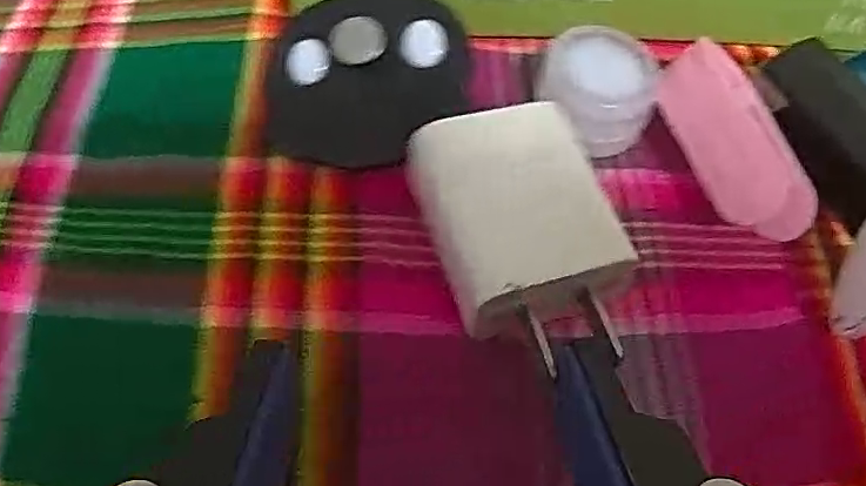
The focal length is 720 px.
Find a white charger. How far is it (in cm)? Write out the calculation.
Position in the image: (517, 221)
Opposite edges: (444, 268), (610, 204)
Size in the image = sqrt((610 - 444)**2 + (268 - 204)**2) = 178 px
Actual size ~ 3.3 cm
Distance from the camera = focal length * actual size / size in the image = 720 * 3.3 / 178 = 13.3 cm
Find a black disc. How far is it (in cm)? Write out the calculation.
Position in the image: (364, 74)
Opposite edges: (265, 84), (471, 74)
Size in the image = sqrt((471 - 265)**2 + (84 - 74)**2) = 206 px
Actual size ~ 4.5 cm
Distance from the camera = focal length * actual size / size in the image = 720 * 4.5 / 206 = 15.7 cm
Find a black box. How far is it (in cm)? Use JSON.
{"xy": [858, 139], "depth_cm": 14.6}
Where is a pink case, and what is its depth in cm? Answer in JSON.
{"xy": [740, 139], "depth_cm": 14.3}
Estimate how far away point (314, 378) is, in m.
0.13
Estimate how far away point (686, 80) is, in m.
0.15
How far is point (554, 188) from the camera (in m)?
0.13
